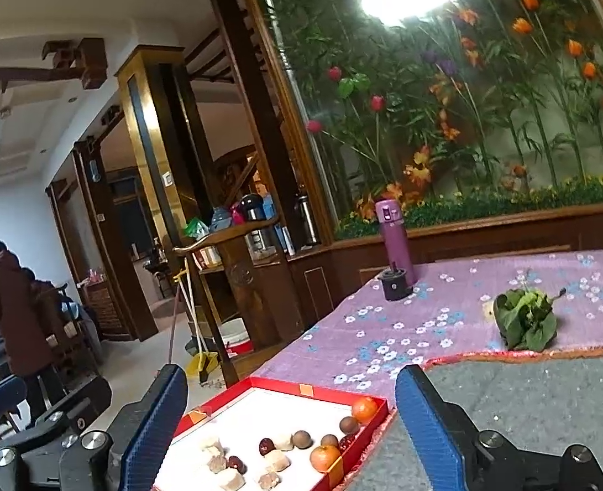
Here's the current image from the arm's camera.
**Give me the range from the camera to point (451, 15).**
The camera is 122.9 centimetres from point (451, 15).

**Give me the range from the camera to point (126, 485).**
The camera is 5.9 centimetres from point (126, 485).

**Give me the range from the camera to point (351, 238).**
The camera is 182.9 centimetres from point (351, 238).

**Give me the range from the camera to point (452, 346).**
The camera is 50.8 centimetres from point (452, 346).

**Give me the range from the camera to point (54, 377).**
The camera is 217.8 centimetres from point (54, 377).

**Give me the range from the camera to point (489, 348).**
The camera is 46.2 centimetres from point (489, 348).

